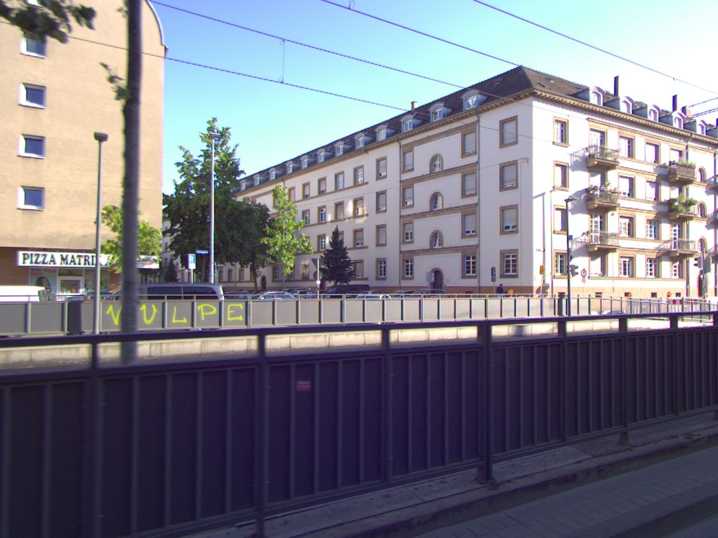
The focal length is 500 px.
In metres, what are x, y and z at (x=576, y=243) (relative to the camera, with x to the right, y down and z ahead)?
(16.62, -1.85, 37.36)

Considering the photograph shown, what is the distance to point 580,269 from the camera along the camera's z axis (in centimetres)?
3571

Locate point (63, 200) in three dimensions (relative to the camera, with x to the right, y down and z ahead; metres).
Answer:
(-16.63, -3.69, 28.86)

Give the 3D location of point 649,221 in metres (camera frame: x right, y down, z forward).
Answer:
(25.25, -3.99, 42.17)

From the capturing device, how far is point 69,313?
11.9 meters

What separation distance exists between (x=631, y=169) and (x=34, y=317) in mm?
42758

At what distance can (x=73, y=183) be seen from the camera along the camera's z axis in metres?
29.1

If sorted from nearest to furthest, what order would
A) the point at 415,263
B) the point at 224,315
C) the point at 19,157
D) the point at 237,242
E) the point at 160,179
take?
the point at 224,315, the point at 19,157, the point at 160,179, the point at 237,242, the point at 415,263

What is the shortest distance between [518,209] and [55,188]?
1159 inches

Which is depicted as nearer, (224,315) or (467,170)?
(224,315)

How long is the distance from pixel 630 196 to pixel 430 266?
1752 centimetres

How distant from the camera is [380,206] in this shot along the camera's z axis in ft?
159

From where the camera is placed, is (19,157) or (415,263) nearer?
(19,157)

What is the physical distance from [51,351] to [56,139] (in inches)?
937

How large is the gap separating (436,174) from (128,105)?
135 feet

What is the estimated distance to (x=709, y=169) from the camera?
152ft

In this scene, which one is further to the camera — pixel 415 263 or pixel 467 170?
pixel 415 263

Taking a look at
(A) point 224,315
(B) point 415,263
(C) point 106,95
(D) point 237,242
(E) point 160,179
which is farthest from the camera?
(B) point 415,263

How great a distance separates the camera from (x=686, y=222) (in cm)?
4442

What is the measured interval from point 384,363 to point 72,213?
26.3m

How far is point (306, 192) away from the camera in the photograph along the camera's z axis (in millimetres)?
60732

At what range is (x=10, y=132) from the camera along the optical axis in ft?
91.2

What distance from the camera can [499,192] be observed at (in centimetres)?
3718
